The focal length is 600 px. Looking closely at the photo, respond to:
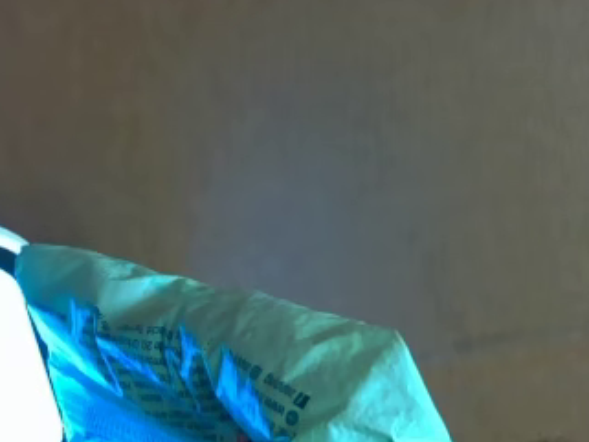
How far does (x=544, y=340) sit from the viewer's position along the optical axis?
201 mm

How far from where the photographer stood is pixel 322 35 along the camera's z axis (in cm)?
20.7

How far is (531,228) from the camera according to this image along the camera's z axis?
0.20 meters

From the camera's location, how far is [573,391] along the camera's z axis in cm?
20.1

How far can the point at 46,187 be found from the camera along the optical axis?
0.24 m

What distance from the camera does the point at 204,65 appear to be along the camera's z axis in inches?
8.63

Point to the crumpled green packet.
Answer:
(222, 409)

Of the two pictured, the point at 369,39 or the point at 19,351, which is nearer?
the point at 19,351

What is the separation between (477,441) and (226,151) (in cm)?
14.2

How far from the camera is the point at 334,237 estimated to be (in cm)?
21.6

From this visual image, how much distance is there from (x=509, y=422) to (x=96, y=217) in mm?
175

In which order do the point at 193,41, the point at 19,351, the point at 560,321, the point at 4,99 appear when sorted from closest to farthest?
the point at 19,351 → the point at 560,321 → the point at 193,41 → the point at 4,99

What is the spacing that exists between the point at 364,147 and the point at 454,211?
0.04 metres

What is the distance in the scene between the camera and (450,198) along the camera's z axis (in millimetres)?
203

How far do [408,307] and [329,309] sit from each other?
29mm

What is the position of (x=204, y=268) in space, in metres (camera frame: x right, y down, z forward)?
(-0.034, 0.019, 0.231)

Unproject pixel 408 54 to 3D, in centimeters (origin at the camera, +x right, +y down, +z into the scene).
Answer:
(3.8, -5.5, 20.0)

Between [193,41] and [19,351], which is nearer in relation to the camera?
[19,351]
